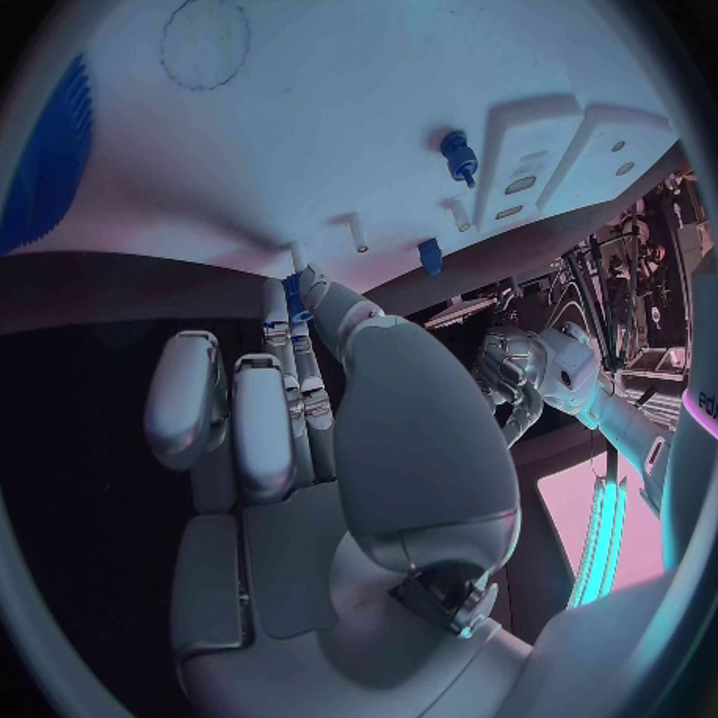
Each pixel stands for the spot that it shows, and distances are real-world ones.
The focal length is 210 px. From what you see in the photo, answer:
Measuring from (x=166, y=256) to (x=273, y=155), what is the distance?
0.07m

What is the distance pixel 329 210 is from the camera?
4.26 inches

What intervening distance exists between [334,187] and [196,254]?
8.2 cm

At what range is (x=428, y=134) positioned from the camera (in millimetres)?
72

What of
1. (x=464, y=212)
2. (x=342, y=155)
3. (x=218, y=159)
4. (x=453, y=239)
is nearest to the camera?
(x=218, y=159)

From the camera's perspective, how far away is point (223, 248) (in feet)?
0.33

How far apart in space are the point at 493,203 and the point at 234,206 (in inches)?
6.52

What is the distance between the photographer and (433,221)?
0.495 feet

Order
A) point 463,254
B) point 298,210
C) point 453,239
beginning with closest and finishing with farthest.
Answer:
point 298,210 < point 453,239 < point 463,254

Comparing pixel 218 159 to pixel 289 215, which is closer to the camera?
pixel 218 159

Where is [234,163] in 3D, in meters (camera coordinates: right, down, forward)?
(-0.047, -0.060, 0.058)

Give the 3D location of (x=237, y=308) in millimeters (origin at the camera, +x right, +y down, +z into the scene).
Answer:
(-125, -42, 194)

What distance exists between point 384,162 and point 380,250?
90 mm

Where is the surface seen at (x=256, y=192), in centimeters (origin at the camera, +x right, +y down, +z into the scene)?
(-4.5, -6.0, 7.6)

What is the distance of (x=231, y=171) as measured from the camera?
0.199 ft

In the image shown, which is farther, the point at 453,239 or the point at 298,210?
the point at 453,239

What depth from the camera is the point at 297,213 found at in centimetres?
10.1

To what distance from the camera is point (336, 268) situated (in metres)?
0.18

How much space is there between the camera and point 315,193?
92 mm

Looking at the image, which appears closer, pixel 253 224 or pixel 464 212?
pixel 253 224

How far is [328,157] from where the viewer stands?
0.243 feet

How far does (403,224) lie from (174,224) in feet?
0.48

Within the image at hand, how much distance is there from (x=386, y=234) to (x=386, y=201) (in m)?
0.04
